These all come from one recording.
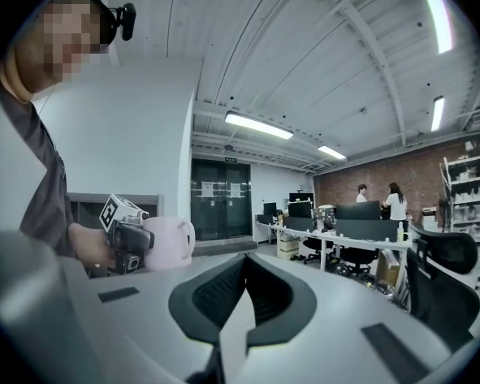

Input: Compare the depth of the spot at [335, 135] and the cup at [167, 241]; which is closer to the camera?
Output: the cup at [167, 241]
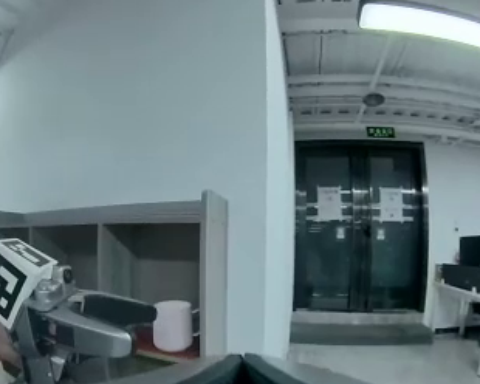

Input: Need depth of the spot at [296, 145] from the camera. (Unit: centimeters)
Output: 334 cm
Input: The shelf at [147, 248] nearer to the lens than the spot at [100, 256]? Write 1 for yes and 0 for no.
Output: 0
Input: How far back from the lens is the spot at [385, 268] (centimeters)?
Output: 272 cm
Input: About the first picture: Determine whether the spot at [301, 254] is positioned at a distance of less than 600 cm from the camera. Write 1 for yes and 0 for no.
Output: 1
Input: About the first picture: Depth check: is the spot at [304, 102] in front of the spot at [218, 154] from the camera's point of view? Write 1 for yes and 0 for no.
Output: 1
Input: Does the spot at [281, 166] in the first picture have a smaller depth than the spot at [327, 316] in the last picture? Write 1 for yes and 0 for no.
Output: 0
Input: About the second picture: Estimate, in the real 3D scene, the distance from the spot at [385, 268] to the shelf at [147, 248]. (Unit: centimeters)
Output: 319 cm
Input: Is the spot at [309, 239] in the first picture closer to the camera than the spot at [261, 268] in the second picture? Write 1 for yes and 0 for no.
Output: 0
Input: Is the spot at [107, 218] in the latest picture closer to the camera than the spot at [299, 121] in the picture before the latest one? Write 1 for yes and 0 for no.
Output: 1
